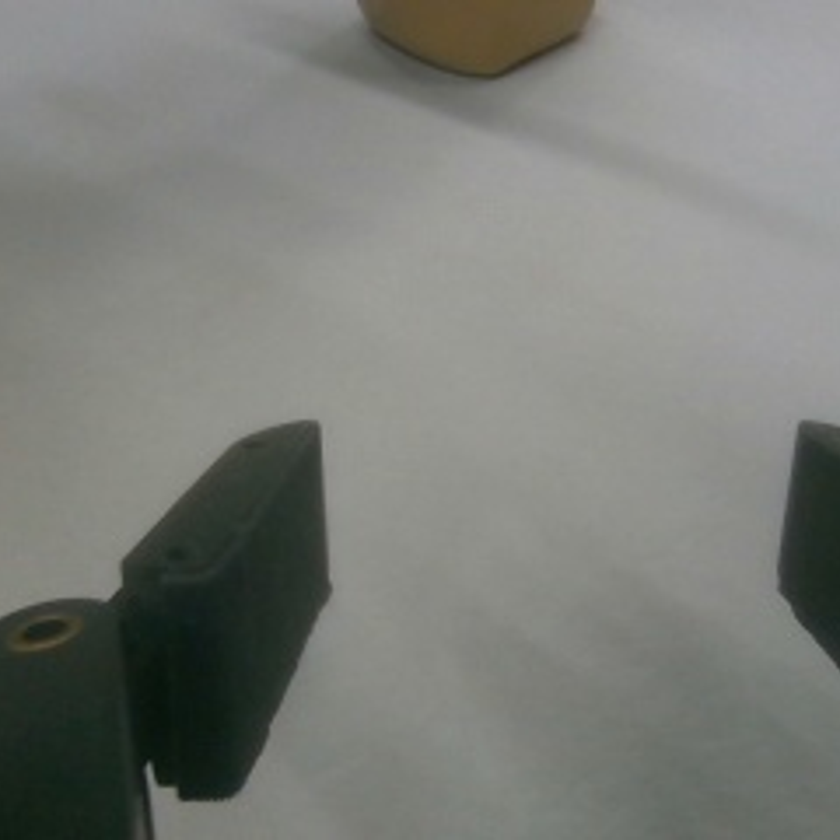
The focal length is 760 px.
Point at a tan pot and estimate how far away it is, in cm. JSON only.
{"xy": [470, 36], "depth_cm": 23.2}
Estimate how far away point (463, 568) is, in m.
0.137
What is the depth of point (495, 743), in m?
0.118
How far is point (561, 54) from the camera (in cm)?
25.1
